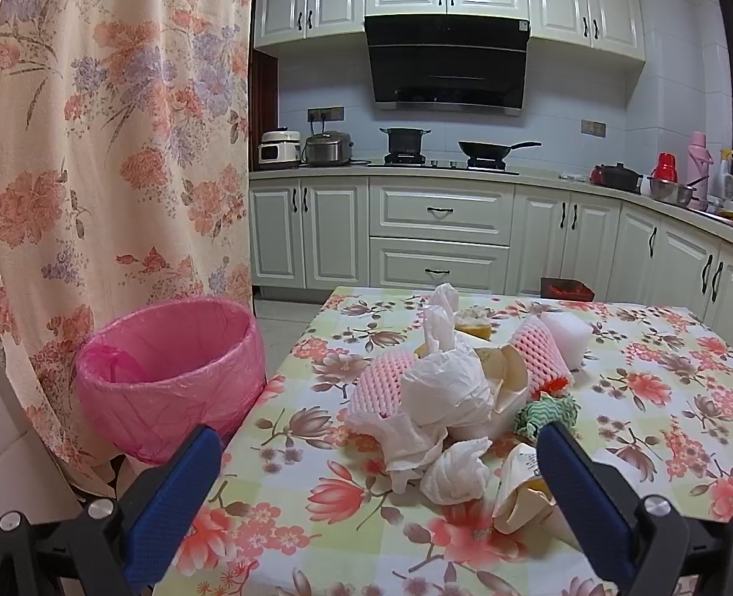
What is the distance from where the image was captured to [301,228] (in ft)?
6.817

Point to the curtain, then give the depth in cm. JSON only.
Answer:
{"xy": [115, 129], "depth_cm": 45.9}

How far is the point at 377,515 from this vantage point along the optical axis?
0.906 ft

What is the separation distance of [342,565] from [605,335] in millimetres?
541

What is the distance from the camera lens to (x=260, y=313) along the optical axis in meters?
2.151

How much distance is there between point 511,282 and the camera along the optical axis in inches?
74.47

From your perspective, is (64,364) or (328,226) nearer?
(64,364)

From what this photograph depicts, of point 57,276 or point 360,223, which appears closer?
point 57,276

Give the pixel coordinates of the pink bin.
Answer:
(169, 372)

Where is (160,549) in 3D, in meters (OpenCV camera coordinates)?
(-0.049, 0.057, 0.064)

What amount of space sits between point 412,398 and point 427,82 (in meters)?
2.176

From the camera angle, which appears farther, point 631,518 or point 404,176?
point 404,176

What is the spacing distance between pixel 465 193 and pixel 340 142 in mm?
811

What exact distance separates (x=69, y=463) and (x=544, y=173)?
2501mm

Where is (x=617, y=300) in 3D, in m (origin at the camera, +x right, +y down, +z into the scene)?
(1.259, -0.004, 1.626)

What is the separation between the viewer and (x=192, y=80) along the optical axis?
0.594 m

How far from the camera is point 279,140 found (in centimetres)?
208.7

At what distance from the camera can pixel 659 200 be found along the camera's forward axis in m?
1.184

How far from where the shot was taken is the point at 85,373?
323 millimetres
